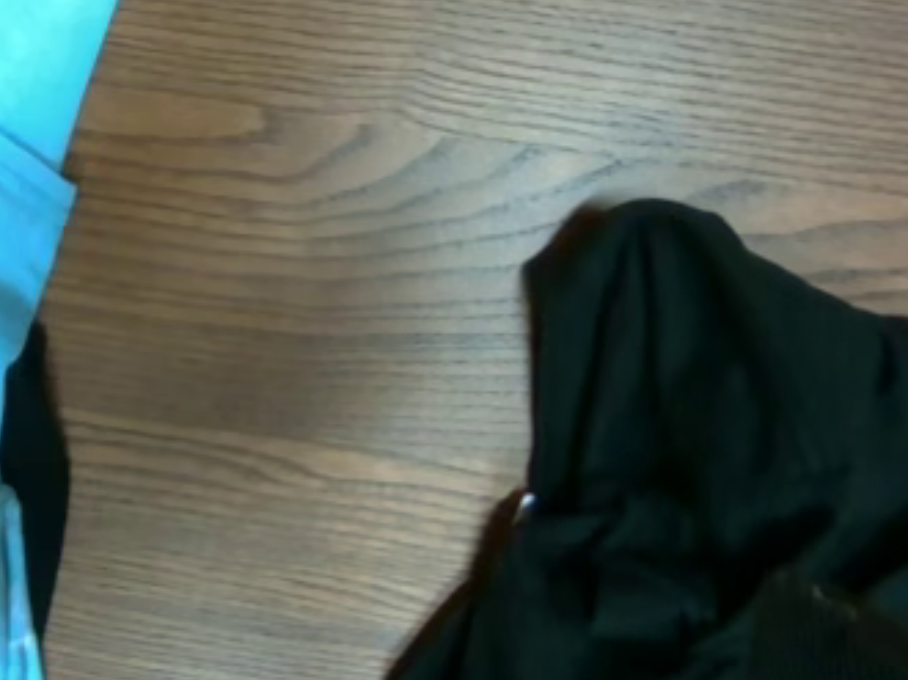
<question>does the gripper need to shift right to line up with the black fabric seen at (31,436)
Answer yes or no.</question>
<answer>no</answer>
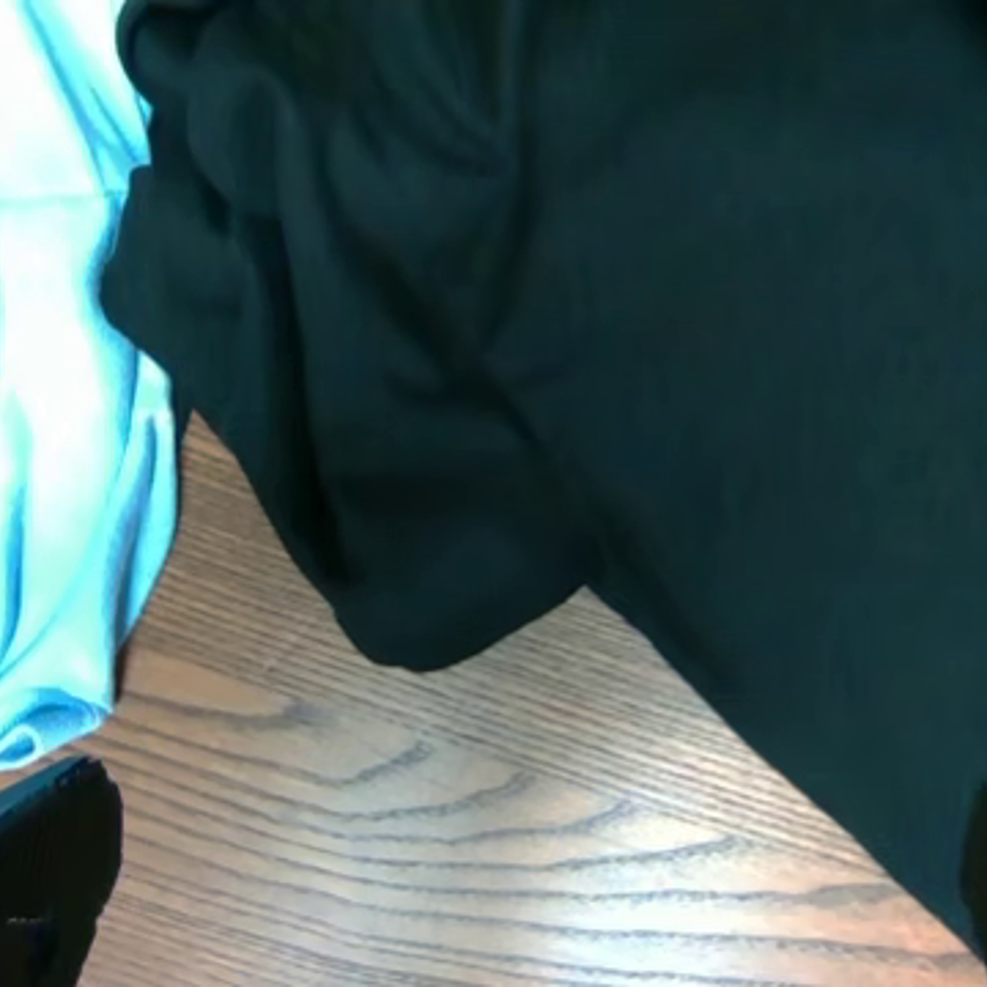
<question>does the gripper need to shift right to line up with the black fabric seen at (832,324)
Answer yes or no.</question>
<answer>yes</answer>
